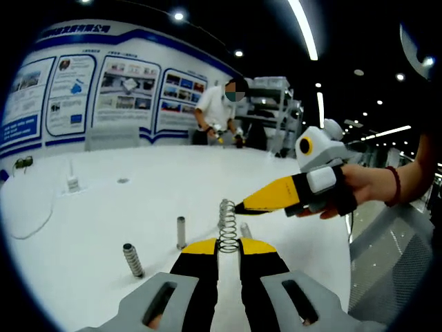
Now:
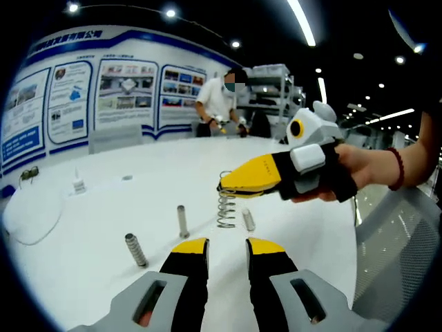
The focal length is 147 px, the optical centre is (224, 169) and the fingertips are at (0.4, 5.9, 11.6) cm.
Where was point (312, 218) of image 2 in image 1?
[308, 231]
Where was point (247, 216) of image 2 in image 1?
[245, 229]
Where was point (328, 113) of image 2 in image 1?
[337, 133]
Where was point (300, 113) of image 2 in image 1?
[309, 131]
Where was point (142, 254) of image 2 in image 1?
[139, 265]
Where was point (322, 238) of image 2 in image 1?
[317, 250]
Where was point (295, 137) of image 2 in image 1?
[304, 154]
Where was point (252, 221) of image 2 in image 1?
[249, 234]
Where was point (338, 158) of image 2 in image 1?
[345, 178]
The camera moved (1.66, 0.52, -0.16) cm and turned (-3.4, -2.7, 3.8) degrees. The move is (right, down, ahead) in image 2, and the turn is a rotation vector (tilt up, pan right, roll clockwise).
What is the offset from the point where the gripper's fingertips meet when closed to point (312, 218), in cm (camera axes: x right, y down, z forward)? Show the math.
Same point in image 1: (308, 231)
Lens distortion: too large to triangulate
Estimated depth ≈ 26.7 cm
Right of the camera ≈ 19.2 cm
Down from the camera ≈ 10.6 cm
From the fingertips = (right, down, depth) - fingertips = (19.2, 10.6, 26.7) - (0.4, 5.9, 11.6) = (18.8, 4.7, 15.1) cm
Is that point where the fingertips would close? no
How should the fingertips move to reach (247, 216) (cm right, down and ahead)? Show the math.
Same point in image 1: (245, 229)
Lens distortion: small
Corrected for the turn = (245, 229) rotated by (3.4, 2.7, -3.8) degrees = (255, 218)
Parallax in x = 255 - 247 = 8 px, too small to triangulate
Estimated depth ≈ 26.4 cm
Right of the camera ≈ 4.3 cm
Down from the camera ≈ 8.7 cm
From the fingertips = (right, down, depth) - fingertips = (4.3, 8.7, 26.4) - (0.4, 5.9, 11.6) = (3.9, 2.8, 14.8) cm
Is that point where the fingertips would close? no
